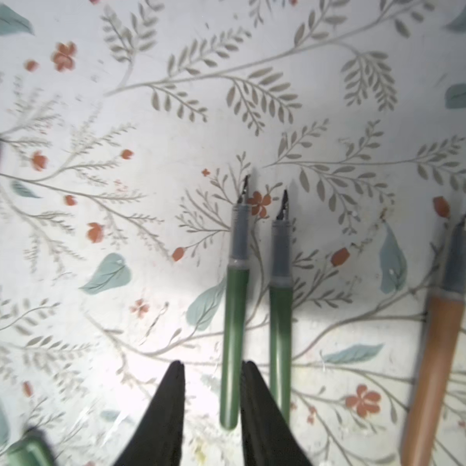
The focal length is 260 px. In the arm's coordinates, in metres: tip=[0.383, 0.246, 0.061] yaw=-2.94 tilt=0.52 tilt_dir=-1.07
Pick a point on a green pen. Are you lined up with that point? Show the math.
Green pen: at (236, 293)
Where the gripper would land: (230, 337)
Offset right in the picture ≈ 0.003 m
Offset up in the picture ≈ 0.022 m
Picture right, in the arm's axes = (cos(yaw), sin(yaw)) = (cos(-2.94), sin(-2.94)) = (-0.980, -0.200)
Picture up, in the arm's axes = (-sin(yaw), cos(yaw)) = (0.200, -0.980)
Move = offset right × picture right + offset up × picture up = 0.003 × (-0.980, -0.200) + 0.022 × (0.200, -0.980) = (0.001, -0.022) m
New position = tip + move = (0.383, 0.246) + (0.001, -0.022) = (0.384, 0.224) m
Distance to move = √(0.001² + (-0.022)²) = 0.022 m
Lined up (within 0.02 m)? 0.022 ≥ 0.02, so no
